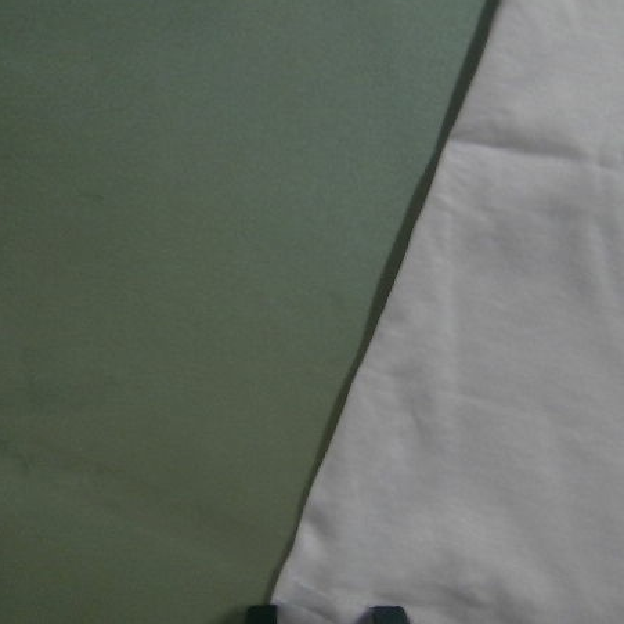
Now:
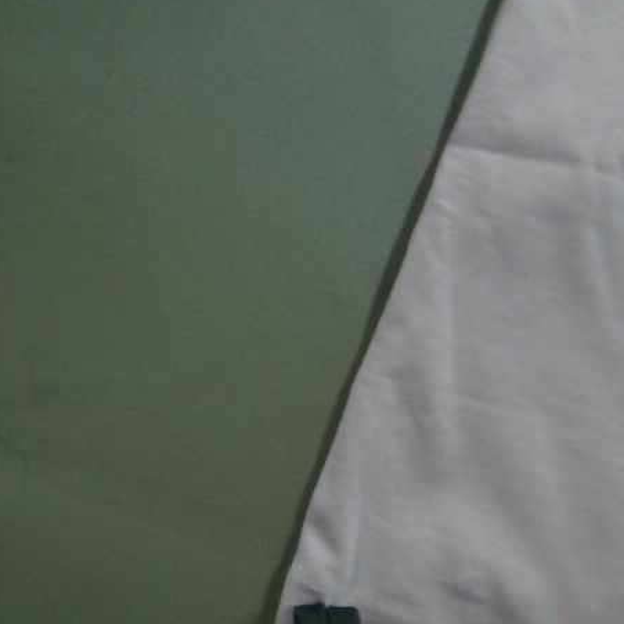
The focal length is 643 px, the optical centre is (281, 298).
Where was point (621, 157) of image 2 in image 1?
out of view
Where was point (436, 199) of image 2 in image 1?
[437, 195]
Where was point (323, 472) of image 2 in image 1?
[322, 473]
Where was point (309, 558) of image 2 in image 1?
[304, 557]
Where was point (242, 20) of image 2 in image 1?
[240, 15]
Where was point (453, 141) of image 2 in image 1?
[454, 136]
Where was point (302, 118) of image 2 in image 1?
[300, 114]
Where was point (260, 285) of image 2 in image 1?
[259, 283]
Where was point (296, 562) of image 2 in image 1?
[291, 561]
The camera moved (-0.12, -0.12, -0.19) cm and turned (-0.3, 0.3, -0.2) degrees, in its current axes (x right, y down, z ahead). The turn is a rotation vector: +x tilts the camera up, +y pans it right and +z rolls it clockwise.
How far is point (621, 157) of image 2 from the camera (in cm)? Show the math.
In image 1: out of view, so can't triangulate
Depth by eye ≈ 16.0 cm
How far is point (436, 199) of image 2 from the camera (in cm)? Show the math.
In image 1: (437, 195)
Lens distortion: small
Without the rotation = (437, 195) rotated by (0.3, -0.3, 0.2) degrees = (434, 192)
Shift in y = 192 − 199 = -7 px, too small to triangulate
Depth by eye ≈ 15.8 cm
